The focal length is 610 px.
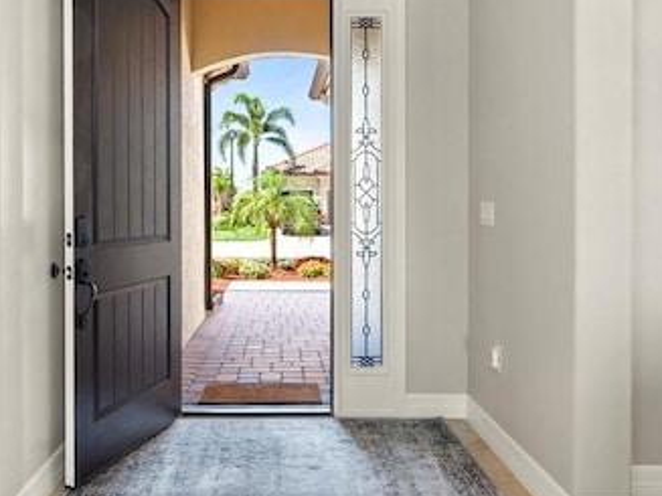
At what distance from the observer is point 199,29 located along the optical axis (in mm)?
6046

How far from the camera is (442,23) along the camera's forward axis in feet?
10.9

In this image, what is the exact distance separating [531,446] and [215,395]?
1908mm

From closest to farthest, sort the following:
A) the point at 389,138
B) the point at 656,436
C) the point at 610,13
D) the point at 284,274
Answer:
the point at 610,13, the point at 656,436, the point at 389,138, the point at 284,274

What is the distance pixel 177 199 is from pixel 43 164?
38.1 inches

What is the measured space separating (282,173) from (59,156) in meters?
9.15

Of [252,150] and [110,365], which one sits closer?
[110,365]

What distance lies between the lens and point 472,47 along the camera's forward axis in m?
3.26

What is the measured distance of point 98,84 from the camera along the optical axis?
2.48 metres

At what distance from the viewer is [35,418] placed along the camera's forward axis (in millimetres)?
2342

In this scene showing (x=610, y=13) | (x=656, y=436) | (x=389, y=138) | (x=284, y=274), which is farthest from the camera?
(x=284, y=274)

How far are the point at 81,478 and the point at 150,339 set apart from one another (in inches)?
29.5

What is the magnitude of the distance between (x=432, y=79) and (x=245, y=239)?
8.35m

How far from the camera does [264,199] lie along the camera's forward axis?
11.2 m

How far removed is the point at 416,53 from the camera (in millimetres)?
3327

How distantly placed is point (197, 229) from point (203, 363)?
198 cm

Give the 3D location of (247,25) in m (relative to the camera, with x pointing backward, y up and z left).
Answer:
(-6.05, 2.25, 0.85)

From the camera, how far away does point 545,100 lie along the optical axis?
243 cm

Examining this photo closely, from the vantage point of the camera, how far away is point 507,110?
9.26 feet

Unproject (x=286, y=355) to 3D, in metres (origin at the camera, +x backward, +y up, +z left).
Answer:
(-4.86, -0.83, 0.36)

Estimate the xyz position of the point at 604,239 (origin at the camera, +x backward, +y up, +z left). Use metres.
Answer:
(-2.22, 0.03, -0.94)

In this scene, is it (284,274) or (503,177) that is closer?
(503,177)
